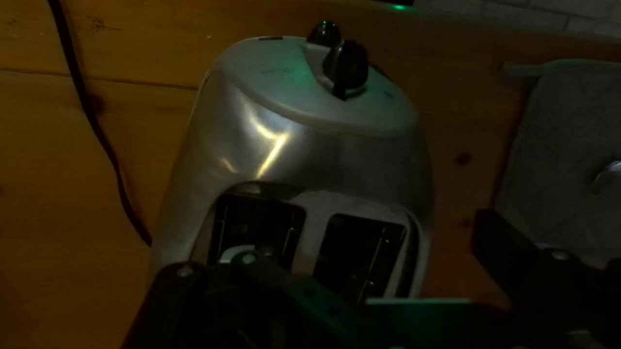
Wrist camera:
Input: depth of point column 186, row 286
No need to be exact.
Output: About 10 cm
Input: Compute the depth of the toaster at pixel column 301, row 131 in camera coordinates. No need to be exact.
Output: About 15 cm
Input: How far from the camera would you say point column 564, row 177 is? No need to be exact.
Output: About 36 cm
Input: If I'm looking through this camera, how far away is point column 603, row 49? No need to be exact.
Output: About 32 cm
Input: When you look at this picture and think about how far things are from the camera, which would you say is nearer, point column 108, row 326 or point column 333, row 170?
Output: Point column 333, row 170
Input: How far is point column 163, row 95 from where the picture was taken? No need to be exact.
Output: About 30 cm
